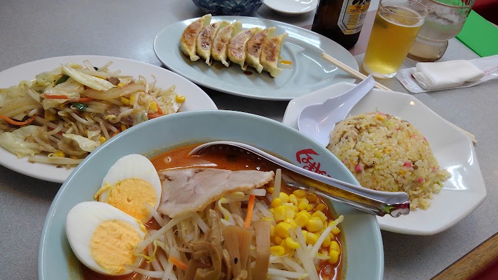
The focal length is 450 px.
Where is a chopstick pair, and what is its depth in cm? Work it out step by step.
Position in the image: (379, 86)
Edges: (322, 55), (476, 139)
Span in the image = sqrt((476 - 322)^2 + (139 - 55)^2) = 175 px
Physical span: about 18.4 cm
Depth = focal length * physical span / span in the image = 450 * 18.4 / 175 = 47.3 cm
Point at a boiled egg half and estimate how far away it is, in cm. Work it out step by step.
Position in the image: (104, 237)
Edges: (69, 211), (138, 264)
Span in the image = sqrt((138 - 69)^2 + (264 - 211)^2) = 87 px
Physical span: about 5.0 cm
Depth = focal length * physical span / span in the image = 450 * 5.0 / 87 = 25.9 cm
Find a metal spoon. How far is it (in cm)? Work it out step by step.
Position in the image: (319, 182)
Edges: (201, 145), (408, 212)
Span in the image = sqrt((408 - 201)^2 + (212 - 145)^2) = 218 px
Physical span: about 13.3 cm
Depth = focal length * physical span / span in the image = 450 * 13.3 / 218 = 27.5 cm
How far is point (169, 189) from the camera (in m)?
0.286
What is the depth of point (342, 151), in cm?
36.8
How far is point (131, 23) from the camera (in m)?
0.520
